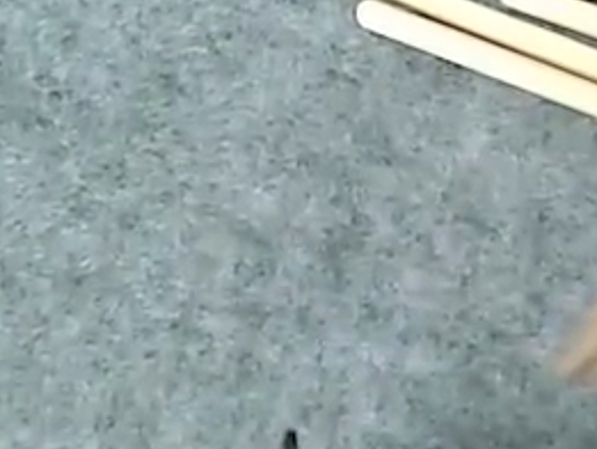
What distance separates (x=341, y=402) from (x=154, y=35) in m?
0.08

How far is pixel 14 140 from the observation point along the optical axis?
0.19 m

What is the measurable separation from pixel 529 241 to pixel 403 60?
40mm

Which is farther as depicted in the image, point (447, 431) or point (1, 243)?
point (1, 243)

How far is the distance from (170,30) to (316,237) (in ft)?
0.16

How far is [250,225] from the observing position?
0.588ft

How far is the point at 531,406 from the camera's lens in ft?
0.53

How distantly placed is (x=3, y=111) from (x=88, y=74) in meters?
0.02

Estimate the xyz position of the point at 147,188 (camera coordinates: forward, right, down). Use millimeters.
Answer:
(184, -26, -6)

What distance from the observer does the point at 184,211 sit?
18.2 cm

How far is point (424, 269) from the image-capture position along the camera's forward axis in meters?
0.17

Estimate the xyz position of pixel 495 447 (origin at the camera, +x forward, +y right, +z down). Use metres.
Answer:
(0.161, 0.031, 0.035)

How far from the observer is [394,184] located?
178 millimetres

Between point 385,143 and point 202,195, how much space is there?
3.3 cm

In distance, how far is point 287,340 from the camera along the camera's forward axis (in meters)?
0.17

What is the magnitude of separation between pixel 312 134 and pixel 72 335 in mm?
54

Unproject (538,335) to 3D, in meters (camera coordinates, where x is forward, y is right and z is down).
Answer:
(0.166, 0.039, 0.018)

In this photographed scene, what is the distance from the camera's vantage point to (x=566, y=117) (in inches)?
7.01

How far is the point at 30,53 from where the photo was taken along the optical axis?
197 mm
